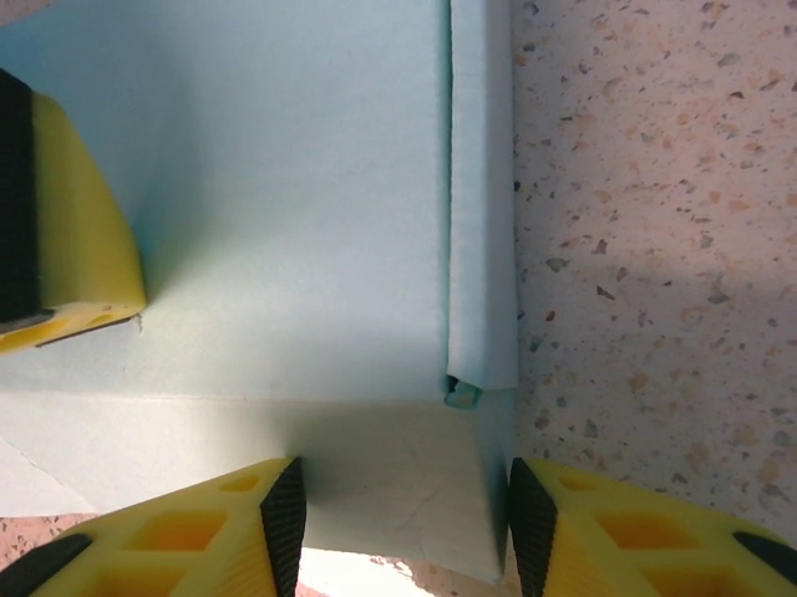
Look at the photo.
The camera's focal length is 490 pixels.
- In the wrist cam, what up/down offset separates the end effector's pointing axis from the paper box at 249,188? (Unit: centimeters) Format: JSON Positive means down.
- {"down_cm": -5.0}
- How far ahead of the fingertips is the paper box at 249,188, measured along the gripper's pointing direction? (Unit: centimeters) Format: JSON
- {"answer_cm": 2.8}
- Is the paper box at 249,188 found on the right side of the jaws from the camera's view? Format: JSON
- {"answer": false}
